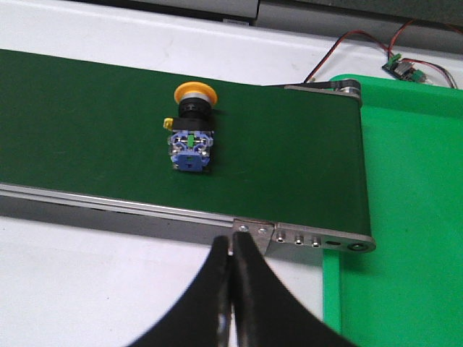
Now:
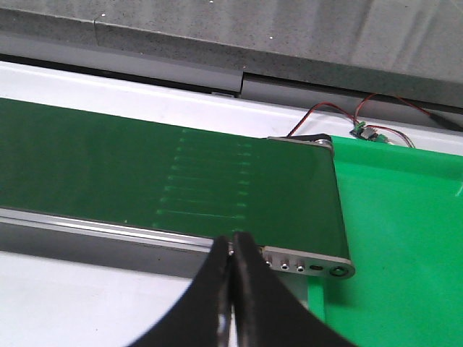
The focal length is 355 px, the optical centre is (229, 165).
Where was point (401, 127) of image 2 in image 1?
[442, 59]
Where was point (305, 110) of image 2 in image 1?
[332, 40]
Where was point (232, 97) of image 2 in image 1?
[247, 25]
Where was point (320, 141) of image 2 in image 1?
[347, 89]
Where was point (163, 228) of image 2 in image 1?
[169, 202]
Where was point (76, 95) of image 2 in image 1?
[70, 30]
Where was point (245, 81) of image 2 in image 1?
[262, 5]
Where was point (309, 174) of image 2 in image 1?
[332, 132]
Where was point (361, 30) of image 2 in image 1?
out of view
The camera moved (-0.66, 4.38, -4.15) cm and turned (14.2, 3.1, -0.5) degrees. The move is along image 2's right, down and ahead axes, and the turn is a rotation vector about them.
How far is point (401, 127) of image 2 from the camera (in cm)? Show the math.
In image 1: (442, 59)
Lens distortion: small
With the camera's turn undone = (442, 59) rotated by (-14.2, -3.1, 0.5) degrees = (409, 153)
Disparity in y = 153 - 127 = 26 px
Pixels from centre = 153 - 165 = -12 px
Depth = (focal length * move down - pixels from centre * move ahead) / disparity = (355 * 4.38 - (-12) * (-4.15)) / 26 = (1554.9 - 49.8) / 26 = 1505.1 / 26 = 57.9 cm
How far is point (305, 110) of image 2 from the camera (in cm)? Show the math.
In image 1: (332, 40)
Lens distortion: small
With the camera's turn undone = (332, 40) rotated by (-14.2, -3.1, 0.5) degrees = (307, 134)
Disparity in y = 134 - 110 = 24 px
Pixels from centre = 134 - 165 = -31 px
Depth = (focal length * move down - pixels from centre * move ahead) / disparity = (355 * 4.38 - (-31) * (-4.15)) / 24 = (1554.9 - 128.65) / 24 = 1426.25 / 24 = 59.4 cm
